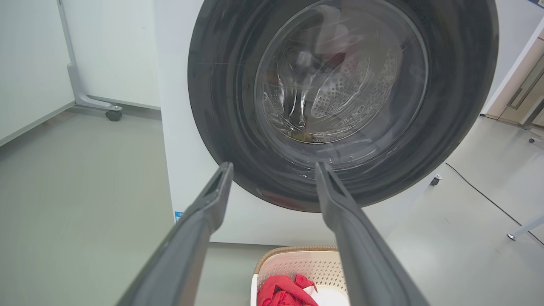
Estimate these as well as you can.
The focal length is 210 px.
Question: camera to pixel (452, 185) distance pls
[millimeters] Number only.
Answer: 1113

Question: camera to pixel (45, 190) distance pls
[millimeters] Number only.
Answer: 529

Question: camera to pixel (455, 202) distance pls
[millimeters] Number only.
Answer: 989

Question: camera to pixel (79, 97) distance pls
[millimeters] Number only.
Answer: 826

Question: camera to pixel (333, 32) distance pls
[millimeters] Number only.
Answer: 305

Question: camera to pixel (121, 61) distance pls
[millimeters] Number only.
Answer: 766

